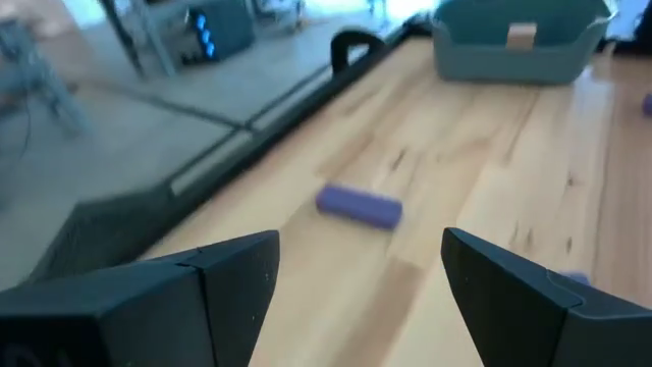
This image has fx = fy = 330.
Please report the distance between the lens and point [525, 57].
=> 40.6 cm.
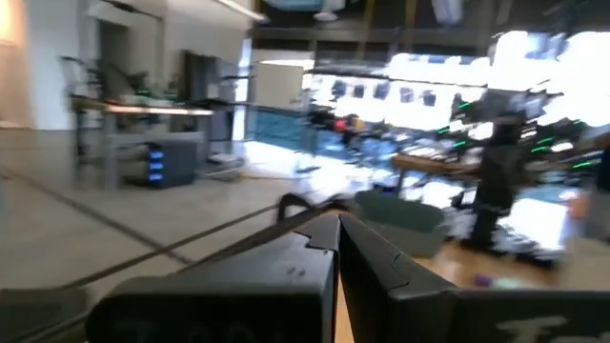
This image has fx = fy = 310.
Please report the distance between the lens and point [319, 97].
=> 439.9 cm.
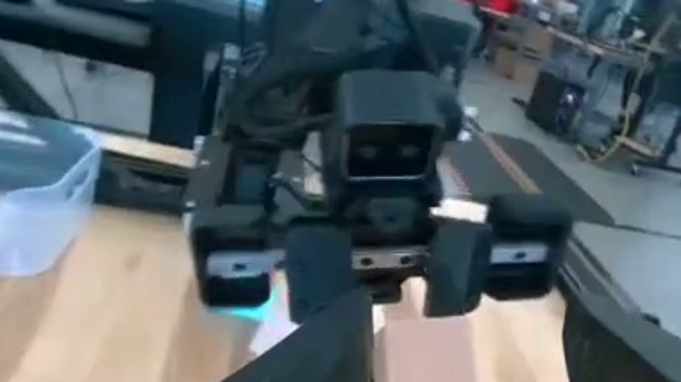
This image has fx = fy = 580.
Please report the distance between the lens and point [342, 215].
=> 28.7 cm.
